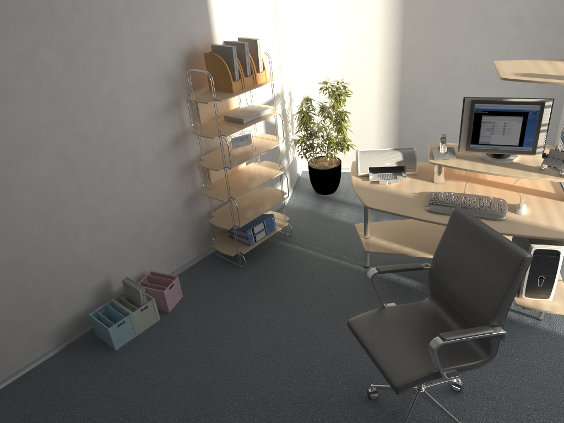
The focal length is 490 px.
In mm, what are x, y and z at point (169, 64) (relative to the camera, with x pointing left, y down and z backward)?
(772, -1015, -3366)

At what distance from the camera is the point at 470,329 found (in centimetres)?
214

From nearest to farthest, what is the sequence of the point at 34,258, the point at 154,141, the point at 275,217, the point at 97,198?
the point at 34,258 → the point at 97,198 → the point at 154,141 → the point at 275,217

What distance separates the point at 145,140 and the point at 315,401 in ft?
6.67

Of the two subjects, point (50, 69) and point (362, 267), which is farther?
point (362, 267)

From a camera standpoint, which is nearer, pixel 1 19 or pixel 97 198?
pixel 1 19

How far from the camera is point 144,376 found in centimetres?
304

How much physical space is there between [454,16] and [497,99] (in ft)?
5.36

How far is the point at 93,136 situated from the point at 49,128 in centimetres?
28

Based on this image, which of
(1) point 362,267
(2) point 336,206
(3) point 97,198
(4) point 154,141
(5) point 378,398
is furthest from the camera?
(2) point 336,206

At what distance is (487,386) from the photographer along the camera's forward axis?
2768 mm

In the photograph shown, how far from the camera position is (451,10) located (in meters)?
4.30

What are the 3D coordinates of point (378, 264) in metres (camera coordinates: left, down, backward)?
(-0.76, 0.41, -3.84)

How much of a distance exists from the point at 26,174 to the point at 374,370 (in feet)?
7.71

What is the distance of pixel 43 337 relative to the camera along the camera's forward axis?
3204 millimetres

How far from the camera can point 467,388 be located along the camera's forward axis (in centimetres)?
277

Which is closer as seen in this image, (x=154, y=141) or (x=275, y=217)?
(x=154, y=141)

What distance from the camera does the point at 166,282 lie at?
3.59m

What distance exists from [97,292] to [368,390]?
6.43 feet

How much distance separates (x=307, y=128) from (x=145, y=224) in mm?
1826

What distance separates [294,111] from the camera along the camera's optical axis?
5.05 m

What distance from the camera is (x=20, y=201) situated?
285cm

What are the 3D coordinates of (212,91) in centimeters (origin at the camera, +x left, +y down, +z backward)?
(46, -80, -324)
